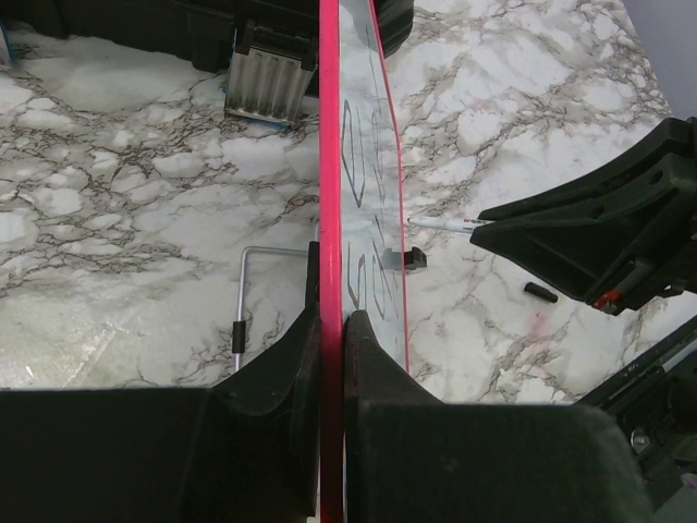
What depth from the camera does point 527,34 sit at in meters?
0.565

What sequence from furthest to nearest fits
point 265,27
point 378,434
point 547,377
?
point 547,377, point 265,27, point 378,434

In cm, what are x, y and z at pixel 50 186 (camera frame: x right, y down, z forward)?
(-23.1, -6.1, 32.4)

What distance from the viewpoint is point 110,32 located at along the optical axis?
0.346 meters

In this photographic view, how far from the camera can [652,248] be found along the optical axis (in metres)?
0.222

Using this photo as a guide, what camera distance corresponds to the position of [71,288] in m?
0.316

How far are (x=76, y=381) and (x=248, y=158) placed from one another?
225 mm

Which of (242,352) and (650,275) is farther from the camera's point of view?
(242,352)

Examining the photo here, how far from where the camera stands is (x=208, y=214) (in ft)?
1.195

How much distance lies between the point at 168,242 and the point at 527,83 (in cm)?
47.8

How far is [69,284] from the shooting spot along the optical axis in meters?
0.316

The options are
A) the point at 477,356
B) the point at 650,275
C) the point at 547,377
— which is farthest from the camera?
the point at 547,377

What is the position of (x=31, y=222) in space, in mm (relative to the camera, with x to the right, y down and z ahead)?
(-239, -33, 314)

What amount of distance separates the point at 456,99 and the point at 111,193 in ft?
1.235

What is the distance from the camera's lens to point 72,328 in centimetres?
31.1

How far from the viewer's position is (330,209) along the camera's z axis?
13.5 cm

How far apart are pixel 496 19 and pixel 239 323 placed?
50.2 cm

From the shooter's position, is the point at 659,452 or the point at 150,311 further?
the point at 659,452

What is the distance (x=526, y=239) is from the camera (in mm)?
267

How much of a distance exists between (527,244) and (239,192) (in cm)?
24.3

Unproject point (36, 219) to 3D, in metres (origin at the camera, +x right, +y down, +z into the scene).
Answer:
(-0.236, -0.035, 0.316)

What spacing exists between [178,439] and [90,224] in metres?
0.347

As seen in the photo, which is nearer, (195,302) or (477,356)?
(195,302)
